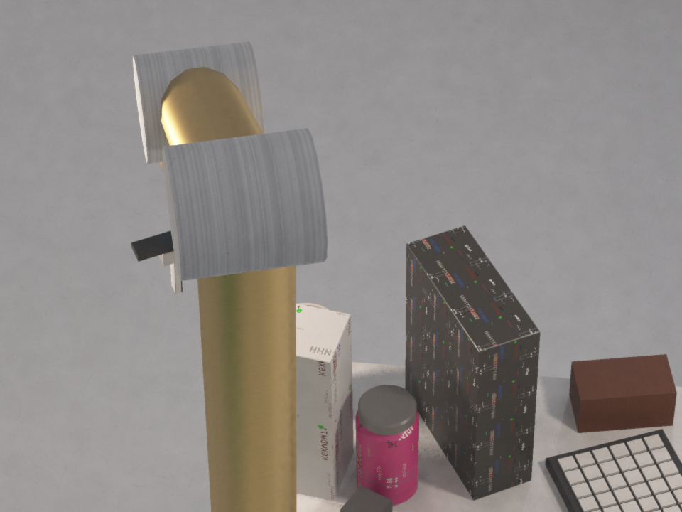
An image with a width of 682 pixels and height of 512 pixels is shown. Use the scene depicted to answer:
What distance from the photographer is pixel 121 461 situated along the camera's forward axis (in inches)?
138.56

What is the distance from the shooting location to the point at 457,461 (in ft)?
7.89

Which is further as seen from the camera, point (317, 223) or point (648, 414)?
point (648, 414)

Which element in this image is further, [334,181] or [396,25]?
[396,25]

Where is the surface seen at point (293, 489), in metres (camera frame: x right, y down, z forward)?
(-0.037, 0.180, 1.817)

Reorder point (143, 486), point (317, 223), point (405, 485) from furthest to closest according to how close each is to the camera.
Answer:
point (143, 486)
point (405, 485)
point (317, 223)

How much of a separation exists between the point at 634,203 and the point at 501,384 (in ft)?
5.50

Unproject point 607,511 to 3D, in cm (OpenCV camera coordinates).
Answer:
(26.8, 25.6, 235.7)

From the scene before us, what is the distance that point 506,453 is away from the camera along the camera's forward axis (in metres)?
2.36

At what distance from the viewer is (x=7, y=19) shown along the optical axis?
14.143ft

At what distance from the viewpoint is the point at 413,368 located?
245.1 cm

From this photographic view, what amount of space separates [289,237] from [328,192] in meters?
2.43

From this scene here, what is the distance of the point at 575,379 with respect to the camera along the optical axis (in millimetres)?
2449

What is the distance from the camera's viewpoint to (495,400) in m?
2.30

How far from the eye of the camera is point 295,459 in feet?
5.87

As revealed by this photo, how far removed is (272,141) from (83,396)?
7.004 feet

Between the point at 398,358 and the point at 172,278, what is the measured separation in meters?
1.58
